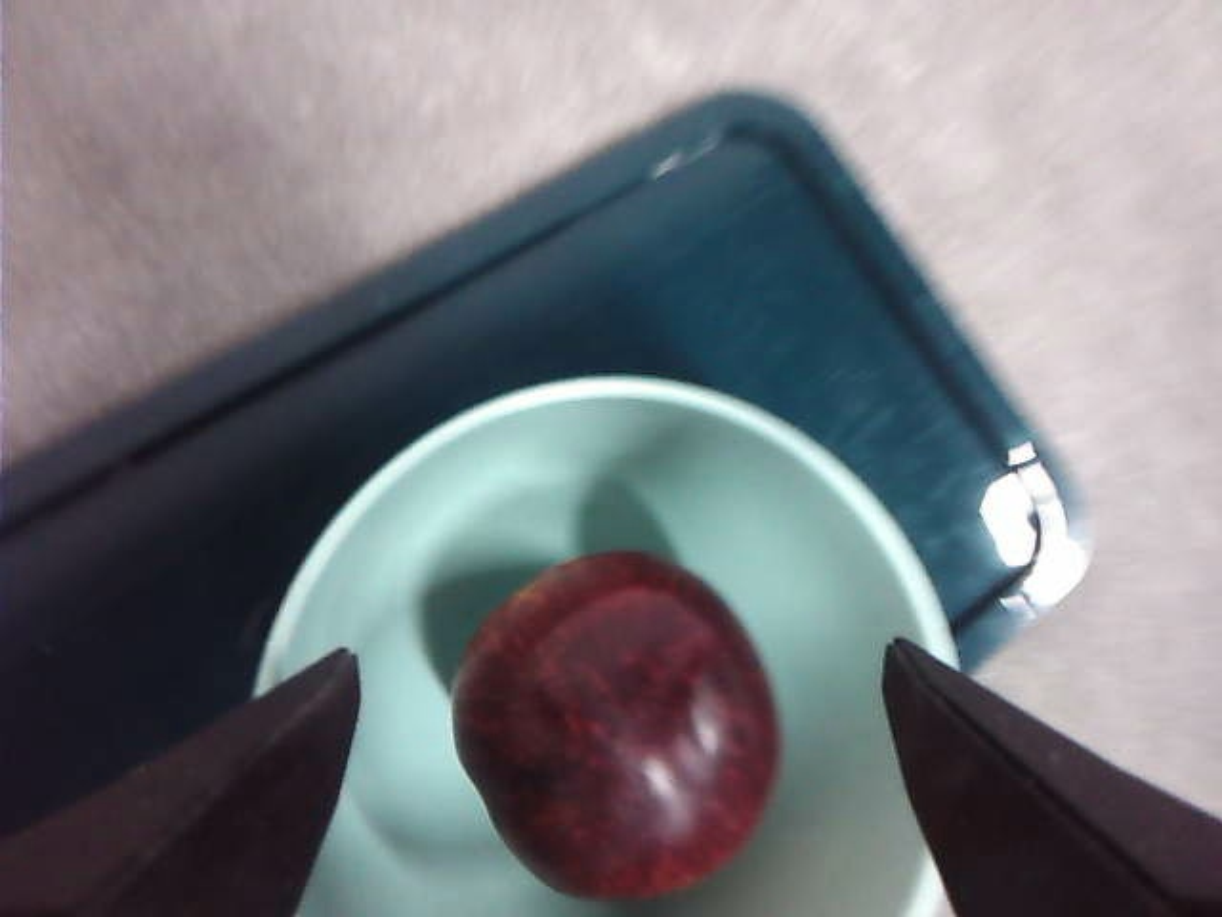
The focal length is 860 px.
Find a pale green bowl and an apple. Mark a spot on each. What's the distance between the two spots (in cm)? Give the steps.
Pale green bowl: at (554, 472), depth ≈ 19.7 cm
Apple: at (617, 740), depth ≈ 14.4 cm
Gap in the image plane ≈ 4.6 cm
Depth gap = 19.7 − 14.4 = 5.3 cm
Straight-line distance = √(gap in the image plane² + depth gap²) = √(4.6² + 5.3²) = 7.0 cm
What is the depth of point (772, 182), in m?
0.241
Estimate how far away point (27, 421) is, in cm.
18.6
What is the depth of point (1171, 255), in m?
0.275
